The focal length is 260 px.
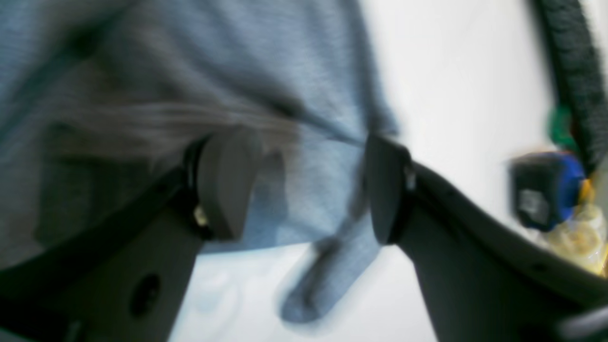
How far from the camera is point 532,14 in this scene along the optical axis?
28.3 centimetres

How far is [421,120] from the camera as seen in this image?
24.2 cm

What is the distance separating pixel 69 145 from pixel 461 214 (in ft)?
0.564

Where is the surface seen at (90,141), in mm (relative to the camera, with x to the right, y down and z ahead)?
(-109, -15, 132)

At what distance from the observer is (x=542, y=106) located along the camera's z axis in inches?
12.33

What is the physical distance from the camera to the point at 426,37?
23.2cm

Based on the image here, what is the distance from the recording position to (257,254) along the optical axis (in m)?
0.196

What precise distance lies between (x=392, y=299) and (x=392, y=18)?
0.258 m

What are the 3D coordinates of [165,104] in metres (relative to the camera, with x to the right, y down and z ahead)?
(-0.077, -0.037, 0.143)

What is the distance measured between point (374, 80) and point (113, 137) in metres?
0.186

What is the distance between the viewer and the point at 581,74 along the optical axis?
0.991ft

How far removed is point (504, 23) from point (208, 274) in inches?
14.49

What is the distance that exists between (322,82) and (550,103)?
0.319 metres

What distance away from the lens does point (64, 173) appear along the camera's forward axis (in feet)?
0.426

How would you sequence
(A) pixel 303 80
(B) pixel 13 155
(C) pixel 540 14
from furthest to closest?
(C) pixel 540 14, (A) pixel 303 80, (B) pixel 13 155

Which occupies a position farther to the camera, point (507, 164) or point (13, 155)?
point (507, 164)

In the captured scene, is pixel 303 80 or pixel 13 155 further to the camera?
pixel 303 80

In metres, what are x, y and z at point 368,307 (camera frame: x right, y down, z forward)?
(0.060, 0.130, 0.247)

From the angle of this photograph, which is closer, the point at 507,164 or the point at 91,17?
the point at 91,17

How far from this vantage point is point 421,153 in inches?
9.70

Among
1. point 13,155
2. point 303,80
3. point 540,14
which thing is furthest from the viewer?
point 540,14

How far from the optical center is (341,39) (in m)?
0.197

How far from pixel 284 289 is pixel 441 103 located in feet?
0.727
